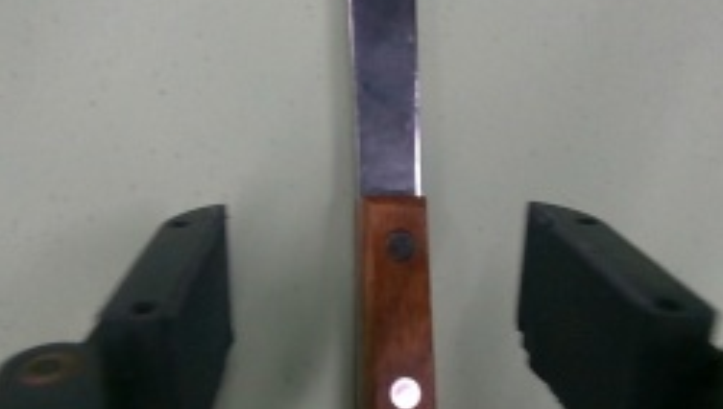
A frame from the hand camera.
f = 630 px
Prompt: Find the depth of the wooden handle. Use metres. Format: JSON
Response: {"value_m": 0.100}

